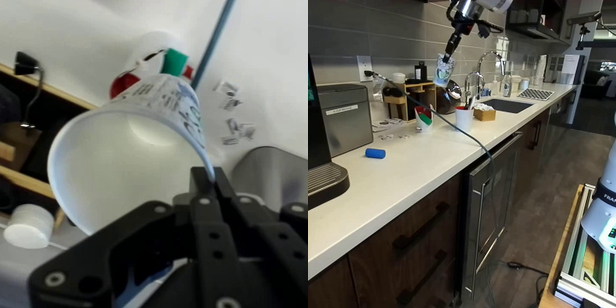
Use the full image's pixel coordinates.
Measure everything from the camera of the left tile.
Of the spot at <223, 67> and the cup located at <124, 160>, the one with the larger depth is the spot at <223, 67>.
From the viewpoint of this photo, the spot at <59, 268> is 8.8 centimetres away.
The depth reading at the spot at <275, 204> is 46.7 centimetres.
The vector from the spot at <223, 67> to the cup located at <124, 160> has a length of 31.2 centimetres.
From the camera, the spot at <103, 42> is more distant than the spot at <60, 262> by 37.7 centimetres.
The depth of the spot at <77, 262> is 9.1 centimetres.
